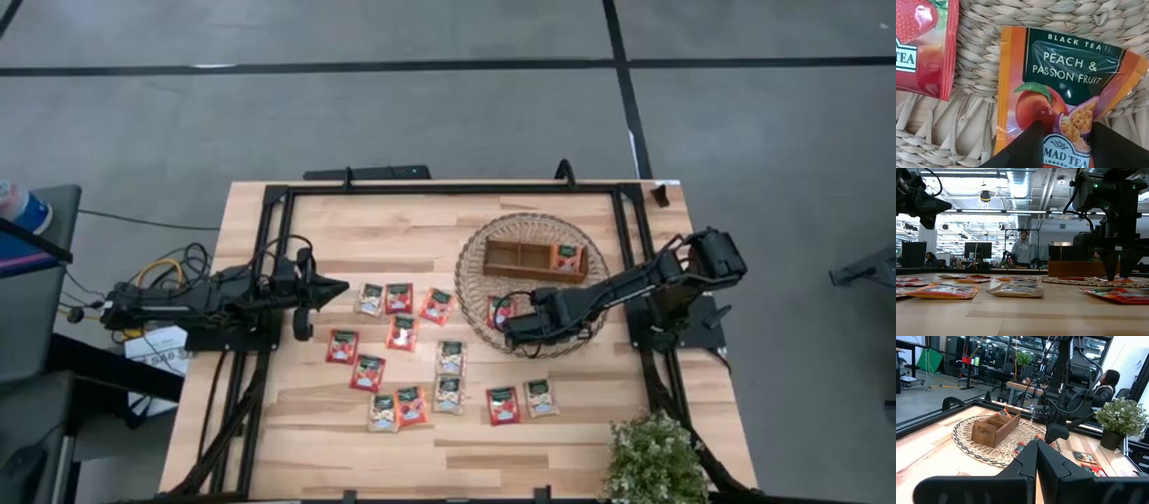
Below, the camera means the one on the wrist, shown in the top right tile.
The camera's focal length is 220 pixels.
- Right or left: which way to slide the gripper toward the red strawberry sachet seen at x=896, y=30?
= left
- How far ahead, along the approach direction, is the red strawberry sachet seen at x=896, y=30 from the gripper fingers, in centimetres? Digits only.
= 0.5
